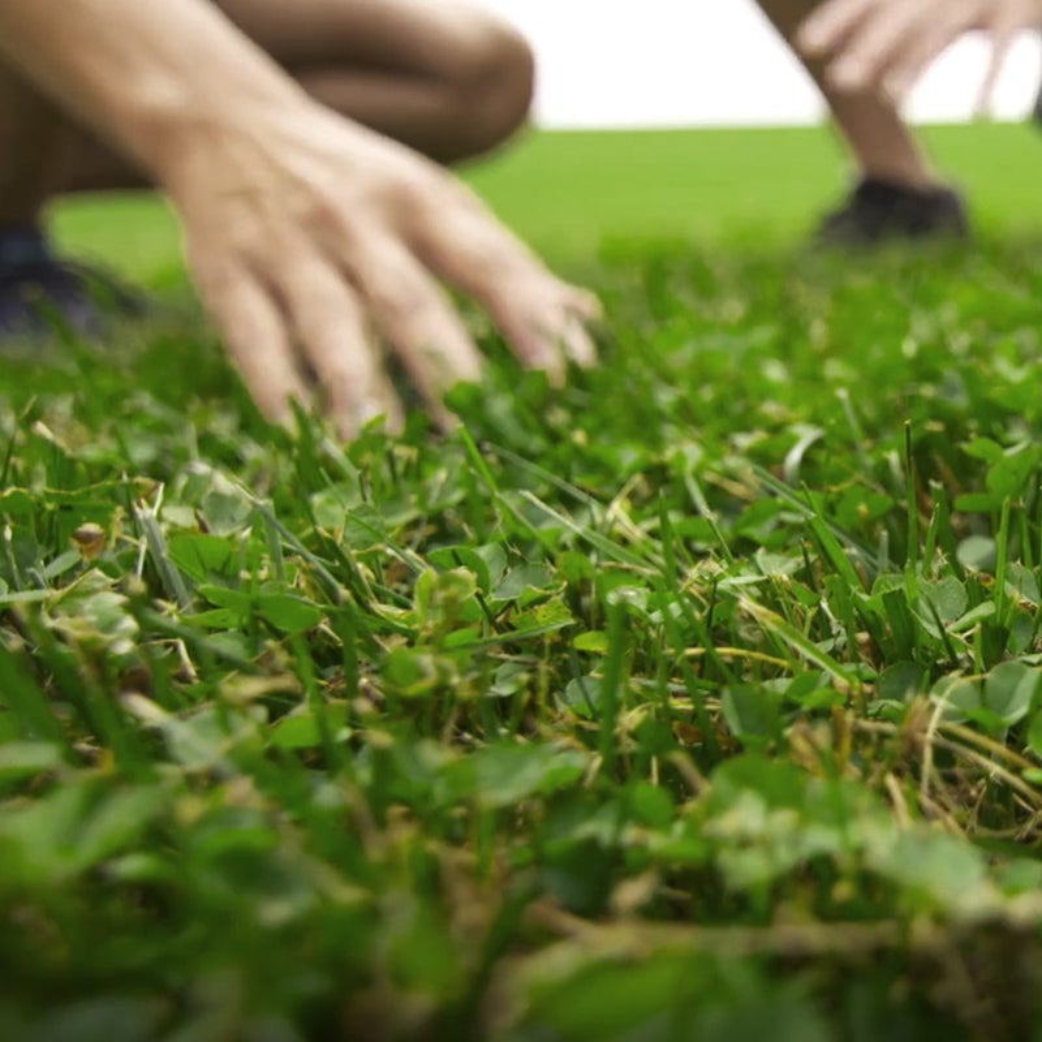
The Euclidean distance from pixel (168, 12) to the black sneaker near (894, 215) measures 4.2 feet.
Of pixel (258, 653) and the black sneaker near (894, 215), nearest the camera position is pixel (258, 653).
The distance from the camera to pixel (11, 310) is 6.4 feet.
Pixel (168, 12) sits 4.8 feet from the camera.
